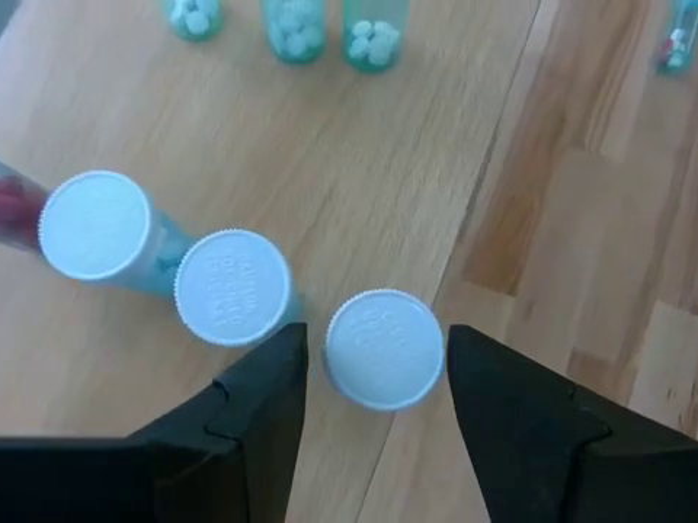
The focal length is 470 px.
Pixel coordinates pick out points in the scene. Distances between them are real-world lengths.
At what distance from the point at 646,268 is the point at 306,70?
0.264 meters

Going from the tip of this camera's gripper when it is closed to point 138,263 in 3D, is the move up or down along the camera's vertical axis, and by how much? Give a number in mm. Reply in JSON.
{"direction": "up", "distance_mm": 19}

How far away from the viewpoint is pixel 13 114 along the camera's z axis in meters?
0.176

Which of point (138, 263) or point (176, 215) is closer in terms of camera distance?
point (138, 263)

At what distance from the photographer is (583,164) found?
32.7cm

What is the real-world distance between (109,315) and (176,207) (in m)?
0.044

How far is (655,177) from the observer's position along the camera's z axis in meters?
0.326

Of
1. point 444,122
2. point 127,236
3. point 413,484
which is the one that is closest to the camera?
point 127,236

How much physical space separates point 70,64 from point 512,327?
275mm

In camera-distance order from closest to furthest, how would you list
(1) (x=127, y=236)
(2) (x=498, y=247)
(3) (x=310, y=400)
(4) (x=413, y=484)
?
(1) (x=127, y=236) → (3) (x=310, y=400) → (4) (x=413, y=484) → (2) (x=498, y=247)

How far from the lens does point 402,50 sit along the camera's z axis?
0.182 meters

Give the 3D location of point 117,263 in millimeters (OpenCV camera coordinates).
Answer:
(-53, 1, 106)

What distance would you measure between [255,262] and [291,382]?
0.034 metres

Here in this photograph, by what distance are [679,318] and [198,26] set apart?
1.076 feet

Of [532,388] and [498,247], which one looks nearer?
[532,388]

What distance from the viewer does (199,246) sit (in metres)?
0.105

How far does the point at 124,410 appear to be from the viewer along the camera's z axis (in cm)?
15.0

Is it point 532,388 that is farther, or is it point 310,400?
point 310,400

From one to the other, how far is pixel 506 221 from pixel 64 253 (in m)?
0.275

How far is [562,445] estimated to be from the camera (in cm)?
6.3

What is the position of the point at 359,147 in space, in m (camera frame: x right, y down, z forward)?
(0.004, -0.042, 0.175)

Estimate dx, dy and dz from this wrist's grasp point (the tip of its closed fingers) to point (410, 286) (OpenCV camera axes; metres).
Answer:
(0.013, -0.011, 0.056)

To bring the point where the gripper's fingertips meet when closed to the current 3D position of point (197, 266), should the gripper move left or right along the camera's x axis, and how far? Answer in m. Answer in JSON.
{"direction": "left", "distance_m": 0.043}

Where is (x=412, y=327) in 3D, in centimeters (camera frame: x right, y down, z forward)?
(1.3, 1.4, 10.1)

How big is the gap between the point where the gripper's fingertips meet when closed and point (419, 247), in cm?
6.6

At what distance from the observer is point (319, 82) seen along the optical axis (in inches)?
7.08

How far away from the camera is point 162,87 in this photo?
17.8cm
